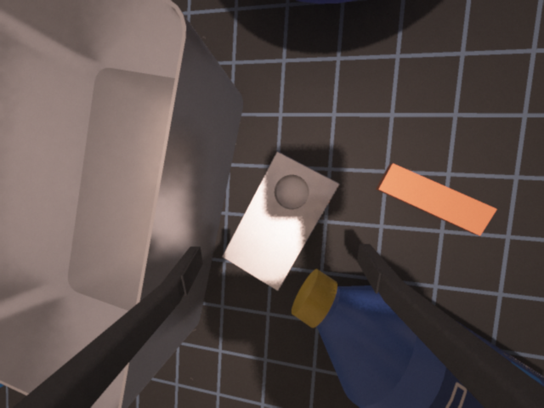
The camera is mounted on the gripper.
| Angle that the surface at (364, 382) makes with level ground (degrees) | 39 |
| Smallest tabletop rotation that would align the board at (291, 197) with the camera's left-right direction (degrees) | 62 |
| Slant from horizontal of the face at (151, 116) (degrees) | 0 |
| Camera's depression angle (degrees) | 79 |
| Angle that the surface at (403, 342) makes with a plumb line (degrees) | 45 |
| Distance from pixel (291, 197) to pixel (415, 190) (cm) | 8.1 |
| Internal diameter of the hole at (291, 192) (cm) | 2.4 |
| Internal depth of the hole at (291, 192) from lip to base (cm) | 1.0 |
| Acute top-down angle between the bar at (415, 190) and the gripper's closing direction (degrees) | 27 |
